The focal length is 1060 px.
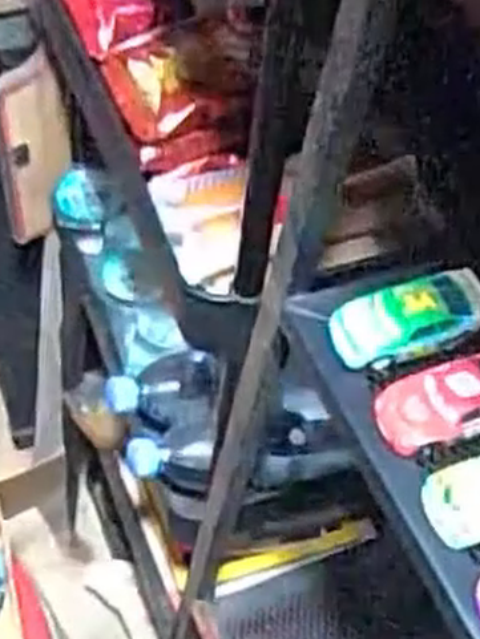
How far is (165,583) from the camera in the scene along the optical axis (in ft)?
3.724

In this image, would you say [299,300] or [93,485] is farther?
[93,485]

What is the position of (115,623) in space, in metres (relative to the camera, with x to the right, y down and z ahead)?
(-0.180, 0.437, 1.495)

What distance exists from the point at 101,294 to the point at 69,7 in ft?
0.925

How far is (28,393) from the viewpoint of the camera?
5.769 ft

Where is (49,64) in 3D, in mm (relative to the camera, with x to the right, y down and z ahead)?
(-174, -232, 1000)

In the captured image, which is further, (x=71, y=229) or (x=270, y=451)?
(x=71, y=229)

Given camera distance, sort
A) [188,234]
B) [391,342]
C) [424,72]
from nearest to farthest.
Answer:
1. [391,342]
2. [424,72]
3. [188,234]

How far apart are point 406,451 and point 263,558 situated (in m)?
0.714

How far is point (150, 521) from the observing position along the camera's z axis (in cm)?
121.1

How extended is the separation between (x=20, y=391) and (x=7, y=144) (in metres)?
0.808

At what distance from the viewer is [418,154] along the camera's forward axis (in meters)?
0.669

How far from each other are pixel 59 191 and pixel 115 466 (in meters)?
0.366

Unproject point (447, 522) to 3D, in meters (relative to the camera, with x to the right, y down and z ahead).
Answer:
(0.091, 0.090, 0.462)

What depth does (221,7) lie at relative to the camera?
795 millimetres

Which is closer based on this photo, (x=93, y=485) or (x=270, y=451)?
(x=270, y=451)

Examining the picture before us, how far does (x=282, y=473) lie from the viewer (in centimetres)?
96.0

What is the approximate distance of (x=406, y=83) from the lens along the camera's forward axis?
632 millimetres

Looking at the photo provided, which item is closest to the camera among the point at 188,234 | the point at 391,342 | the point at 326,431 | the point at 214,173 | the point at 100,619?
the point at 391,342

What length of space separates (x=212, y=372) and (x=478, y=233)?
1.063 feet

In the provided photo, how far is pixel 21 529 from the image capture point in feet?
5.006

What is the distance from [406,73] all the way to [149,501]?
0.711 meters

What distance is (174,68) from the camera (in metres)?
0.748
